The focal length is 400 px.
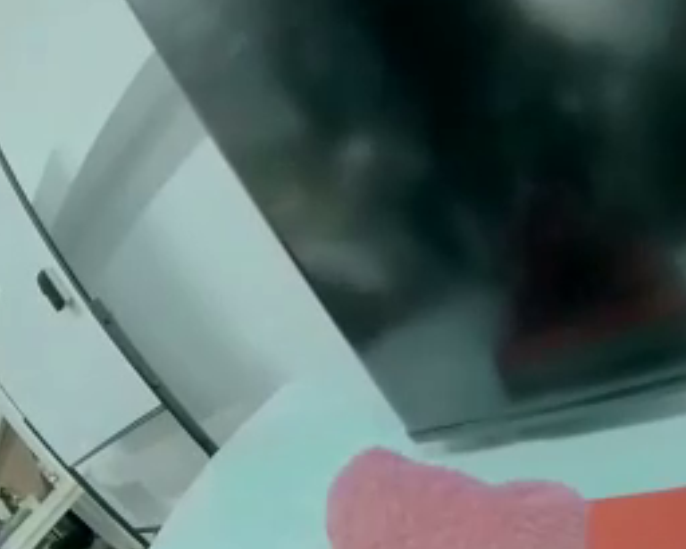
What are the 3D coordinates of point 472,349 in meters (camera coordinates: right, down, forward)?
(0.069, 0.038, 0.207)

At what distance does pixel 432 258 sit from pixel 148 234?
1180mm

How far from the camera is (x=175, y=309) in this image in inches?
50.06

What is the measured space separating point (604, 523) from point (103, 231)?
4.846 ft

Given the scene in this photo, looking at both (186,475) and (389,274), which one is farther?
(186,475)

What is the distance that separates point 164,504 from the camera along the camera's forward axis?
71.30 inches

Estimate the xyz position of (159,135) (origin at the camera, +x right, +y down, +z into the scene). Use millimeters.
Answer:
(-469, -368, 1071)

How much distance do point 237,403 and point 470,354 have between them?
4.008 feet

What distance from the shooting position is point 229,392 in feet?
4.249

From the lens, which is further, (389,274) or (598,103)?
(389,274)

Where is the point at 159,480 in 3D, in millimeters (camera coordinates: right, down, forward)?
(-906, 898, 1713)

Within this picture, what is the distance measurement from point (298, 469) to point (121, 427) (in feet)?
3.408

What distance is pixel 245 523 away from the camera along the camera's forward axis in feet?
1.140

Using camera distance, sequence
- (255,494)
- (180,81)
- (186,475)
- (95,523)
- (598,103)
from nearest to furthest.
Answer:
(598,103) < (180,81) < (255,494) < (186,475) < (95,523)

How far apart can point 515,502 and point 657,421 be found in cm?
17.9

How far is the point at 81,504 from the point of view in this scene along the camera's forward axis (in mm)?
2175

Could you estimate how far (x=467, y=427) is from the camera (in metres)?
0.228

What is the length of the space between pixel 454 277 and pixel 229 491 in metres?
0.409

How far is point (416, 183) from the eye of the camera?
0.191m

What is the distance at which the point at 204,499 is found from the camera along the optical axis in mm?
474

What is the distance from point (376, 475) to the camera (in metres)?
0.068

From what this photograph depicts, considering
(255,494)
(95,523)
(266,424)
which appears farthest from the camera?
(95,523)

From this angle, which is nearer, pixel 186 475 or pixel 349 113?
pixel 349 113
